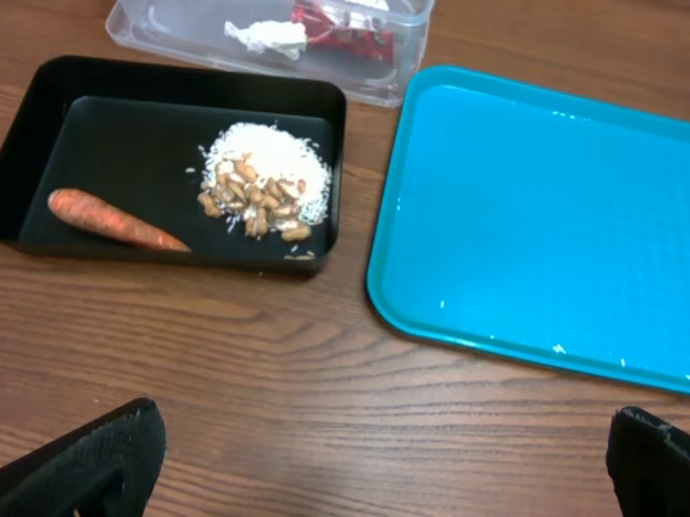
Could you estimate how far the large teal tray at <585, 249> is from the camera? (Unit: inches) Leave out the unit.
17.5
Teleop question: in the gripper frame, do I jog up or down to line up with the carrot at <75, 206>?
down
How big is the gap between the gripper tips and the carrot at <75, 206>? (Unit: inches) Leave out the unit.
13.8
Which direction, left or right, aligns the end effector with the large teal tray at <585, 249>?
right
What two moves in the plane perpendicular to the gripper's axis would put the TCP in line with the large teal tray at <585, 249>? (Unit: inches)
right: 7.4, then down: 4.5
